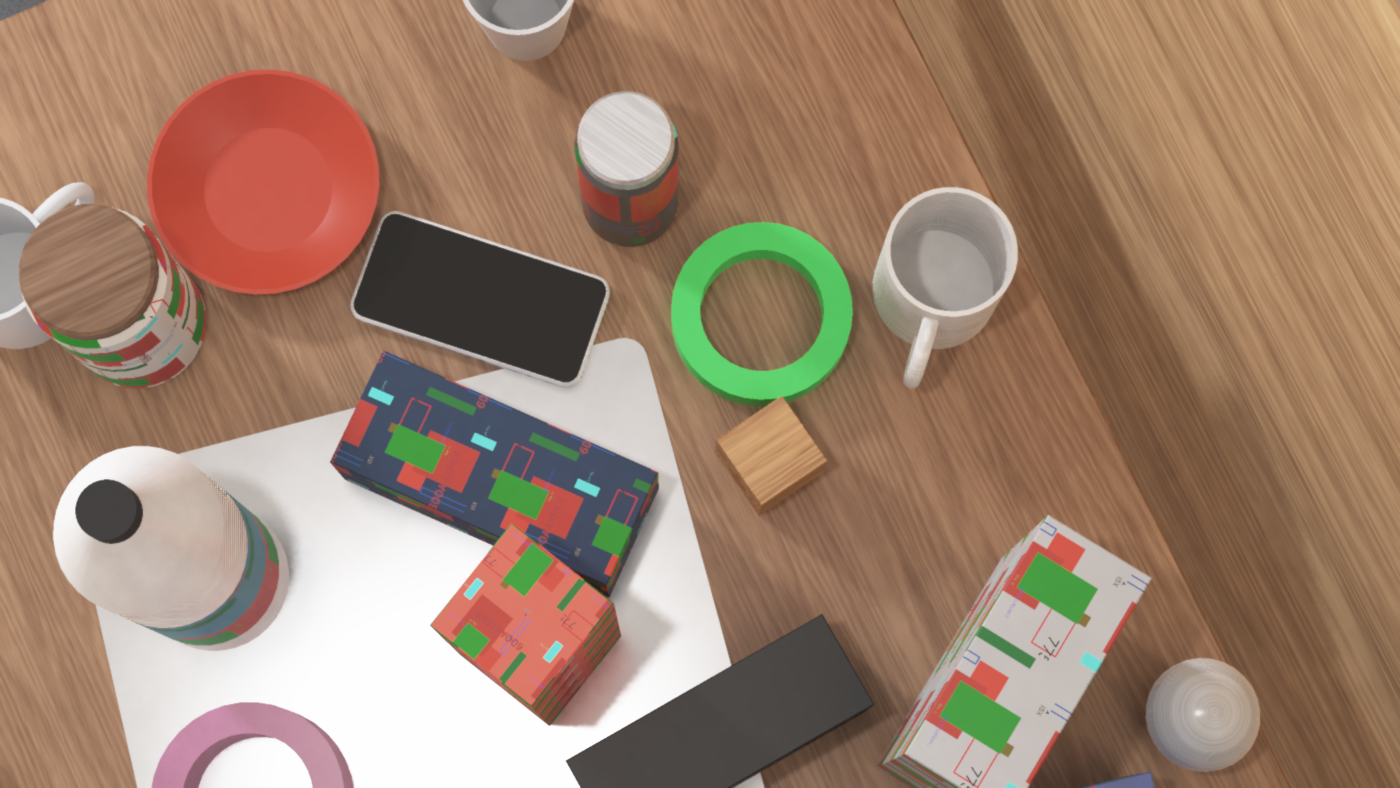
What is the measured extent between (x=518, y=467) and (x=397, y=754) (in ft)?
0.63

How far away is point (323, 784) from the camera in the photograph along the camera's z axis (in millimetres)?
1495

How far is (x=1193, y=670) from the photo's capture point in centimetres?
150.7

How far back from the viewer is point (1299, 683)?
1740mm

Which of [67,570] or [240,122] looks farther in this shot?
[240,122]

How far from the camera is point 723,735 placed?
4.843 feet

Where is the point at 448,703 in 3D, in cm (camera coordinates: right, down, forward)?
(-15.2, 18.7, 155.2)

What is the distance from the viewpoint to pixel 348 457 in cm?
150.7

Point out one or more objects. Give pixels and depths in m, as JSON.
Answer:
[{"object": "box", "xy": [494, 470], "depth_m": 1.506}, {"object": "mug", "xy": [943, 271], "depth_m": 1.600}]

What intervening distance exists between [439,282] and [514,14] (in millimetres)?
180

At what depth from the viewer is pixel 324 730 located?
1547 mm

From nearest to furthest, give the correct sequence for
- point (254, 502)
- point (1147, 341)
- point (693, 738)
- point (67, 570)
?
point (67, 570)
point (693, 738)
point (254, 502)
point (1147, 341)

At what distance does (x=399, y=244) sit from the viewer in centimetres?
159.4

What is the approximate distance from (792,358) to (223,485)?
1.174 ft

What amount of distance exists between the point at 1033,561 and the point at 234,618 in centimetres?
45.3

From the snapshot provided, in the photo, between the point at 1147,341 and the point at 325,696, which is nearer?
the point at 325,696

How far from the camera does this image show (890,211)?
161.0cm

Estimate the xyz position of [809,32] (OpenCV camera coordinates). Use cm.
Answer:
(6.9, -22.9, 163.1)
